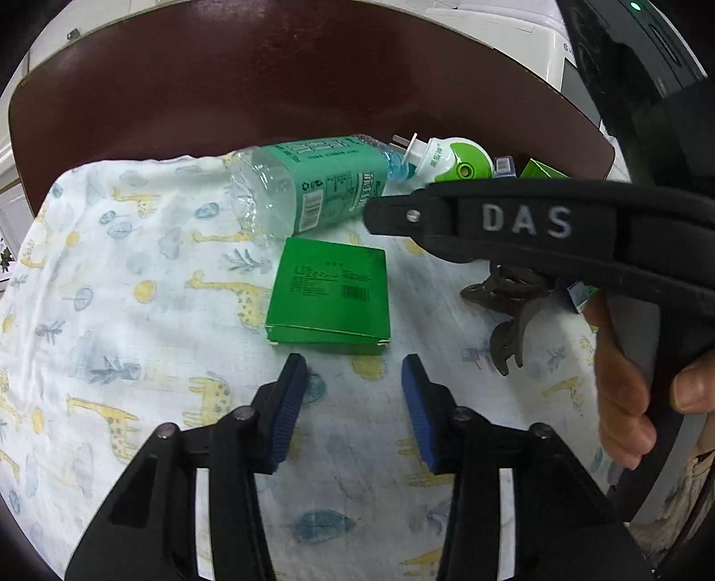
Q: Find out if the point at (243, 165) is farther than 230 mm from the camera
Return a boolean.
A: false
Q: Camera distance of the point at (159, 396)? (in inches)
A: 3.8 in.
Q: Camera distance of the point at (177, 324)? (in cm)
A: It's about 11.9 cm away.
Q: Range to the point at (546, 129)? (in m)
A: 0.224 m.
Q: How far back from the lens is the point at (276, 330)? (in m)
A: Around 0.115 m.
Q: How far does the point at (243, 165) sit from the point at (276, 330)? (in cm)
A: approx 8.9 cm
